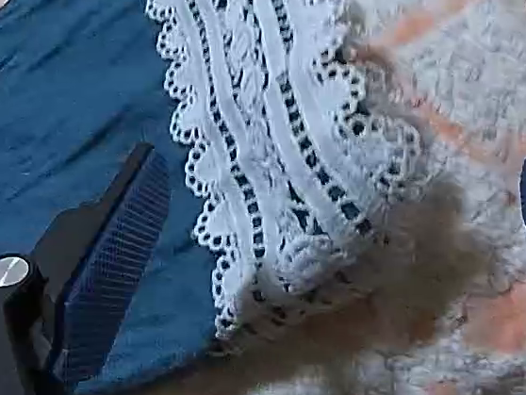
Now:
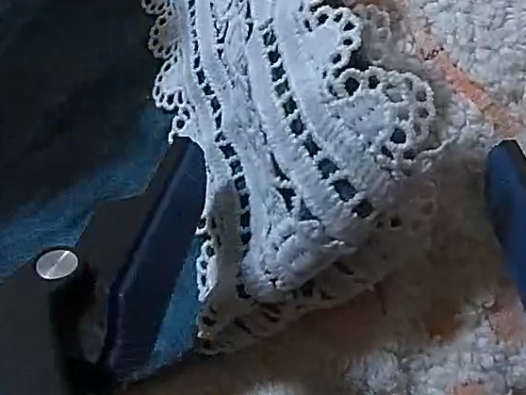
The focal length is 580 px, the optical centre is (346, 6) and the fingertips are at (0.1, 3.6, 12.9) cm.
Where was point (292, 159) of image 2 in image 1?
[307, 186]
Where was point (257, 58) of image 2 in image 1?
[275, 104]
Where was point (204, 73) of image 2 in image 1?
[219, 113]
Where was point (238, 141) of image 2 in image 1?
[251, 173]
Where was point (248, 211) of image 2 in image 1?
[261, 231]
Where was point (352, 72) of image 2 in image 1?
[358, 117]
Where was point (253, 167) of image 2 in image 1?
[267, 193]
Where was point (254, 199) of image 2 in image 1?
[267, 220]
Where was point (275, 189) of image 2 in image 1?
[291, 210]
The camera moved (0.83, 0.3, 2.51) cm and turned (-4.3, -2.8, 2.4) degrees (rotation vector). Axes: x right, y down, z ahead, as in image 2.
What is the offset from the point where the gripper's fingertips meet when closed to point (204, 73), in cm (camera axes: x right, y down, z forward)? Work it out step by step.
Match in image 1: (219, 113)
Lens distortion: small
Corrected for the turn = (219, 113) rotated by (4.3, 2.8, -2.4) degrees = (253, 72)
Parallax in x = 253 - 204 = 49 px
Pixels from centre = 253 - 346 = -93 px
Depth = (focal length · move right - pixels from centre · move ahead) / parallax = (580 · 0.83 - (-93) · 2.51) / 49 = (481.4 - (-233.43)) / 49 = 714.83 / 49 = 14.6 cm
Right of the camera = (x - centre x) · depth / focal length = (204 - 346) · 14.6 / 580 = -3.6 cm
Down from the camera = (y - centre y) · depth / focal length = (73 - 6) · 14.6 / 580 = 1.7 cm
From the fingertips = (right, down, depth) - fingertips = (-3.6, 1.7, 14.6) - (0.1, 3.6, 12.9) = (-3.7, -1.9, 1.7) cm
If I closed now, would that point be between the fingertips? no
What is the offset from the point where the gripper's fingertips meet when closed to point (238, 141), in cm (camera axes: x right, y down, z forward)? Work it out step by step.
Match in image 1: (251, 173)
Lens distortion: small
Corrected for the turn = (251, 173) rotated by (4.3, 2.8, -2.4) degrees = (287, 129)
Parallax in x = 287 - 238 = 49 px
Pixels from centre = 287 - 346 = -59 px
Depth = (focal length · move right - pixels from centre · move ahead) / parallax = (580 · 0.83 - (-59) · 2.51) / 49 = (481.4 - (-148.09)) / 49 = 629.49 / 49 = 12.8 cm
Right of the camera ≈ -2.5 cm
Down from the camera ≈ 3.1 cm
From the fingertips = (right, down, depth) - fingertips = (-2.5, 3.1, 12.8) - (0.1, 3.6, 12.9) = (-2.6, -0.5, -0.1) cm
If I closed now, would that point be between the fingertips? maybe
